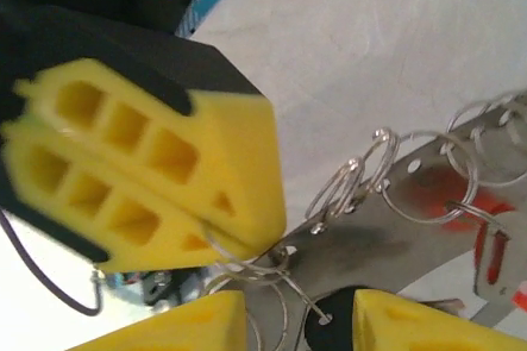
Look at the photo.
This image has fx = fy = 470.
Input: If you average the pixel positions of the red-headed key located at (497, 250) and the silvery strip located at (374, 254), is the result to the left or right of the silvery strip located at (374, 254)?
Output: Right.
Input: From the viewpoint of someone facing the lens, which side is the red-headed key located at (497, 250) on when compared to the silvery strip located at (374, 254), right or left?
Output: Left.
